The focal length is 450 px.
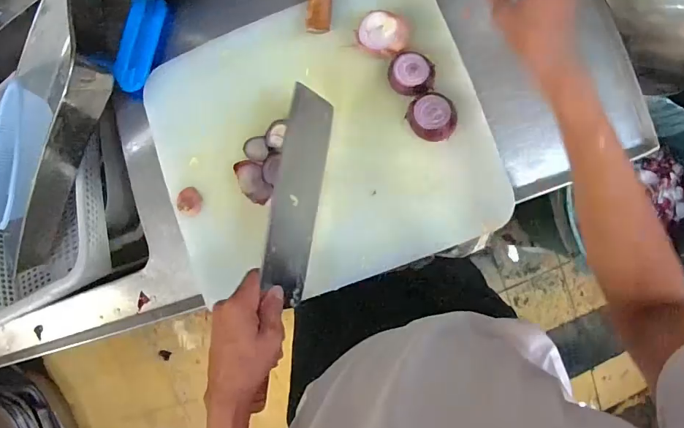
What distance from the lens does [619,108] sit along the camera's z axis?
1.657 ft

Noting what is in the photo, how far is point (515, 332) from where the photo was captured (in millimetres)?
450

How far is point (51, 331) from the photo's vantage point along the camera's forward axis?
611 millimetres

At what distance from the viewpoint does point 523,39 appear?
0.33 m

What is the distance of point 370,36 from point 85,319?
57.3 cm

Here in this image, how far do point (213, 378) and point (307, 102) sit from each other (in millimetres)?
282

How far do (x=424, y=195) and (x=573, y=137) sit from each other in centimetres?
20.0

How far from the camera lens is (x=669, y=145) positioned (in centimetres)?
90.5

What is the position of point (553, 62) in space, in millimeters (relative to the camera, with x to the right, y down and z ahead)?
(168, -124, 319)

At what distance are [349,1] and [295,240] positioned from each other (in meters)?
0.29

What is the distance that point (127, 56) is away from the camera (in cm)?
51.5

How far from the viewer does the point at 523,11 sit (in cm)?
32.5

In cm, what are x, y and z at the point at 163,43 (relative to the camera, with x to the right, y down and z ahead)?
(-24.1, -22.1, 53.1)

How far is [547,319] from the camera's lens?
4.549ft

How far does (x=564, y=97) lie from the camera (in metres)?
0.33

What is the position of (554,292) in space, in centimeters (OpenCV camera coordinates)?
(73.5, 27.9, 142.3)
